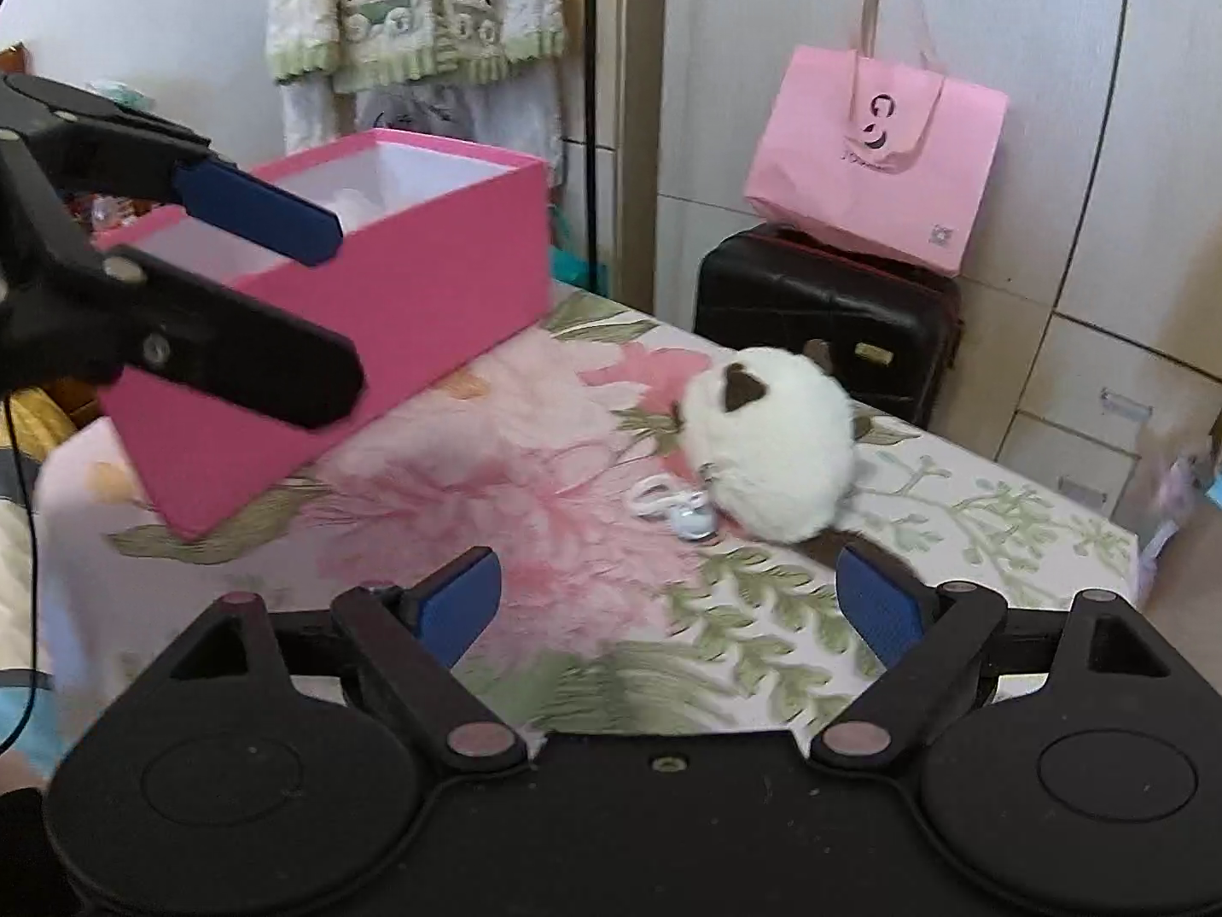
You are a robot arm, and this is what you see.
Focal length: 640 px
(1) Does the plush toy have a width below 10 cm?
A) No B) Yes
Solution: B
(2) On screen, must the plush toy move down or up to reach the pink paper bag at <872, 155>?
A) down B) up
Solution: B
(3) To reach the plush toy, does the pink box at <441, 267> need to go left or right, judging by the image?
A) right B) left
Solution: A
(4) From the pink paper bag at <872, 155>, in which camera directions and by how much does the black suitcase at <773, 286> lie? Left/right, up/down, forward/back please.
A) 12.7 cm to the left, then 16.8 cm up, then 7.0 cm forward B) 12.7 cm to the right, then 16.8 cm up, then 7.0 cm forward C) 12.7 cm to the left, then 16.8 cm down, then 7.0 cm forward D) 12.7 cm to the right, then 16.8 cm down, then 7.0 cm forward
Solution: C
(5) depth relative to the camera, the pink box at <441, 267> vs the pink paper bag at <872, 155>: farther or closer?
A) farther B) closer
Solution: B
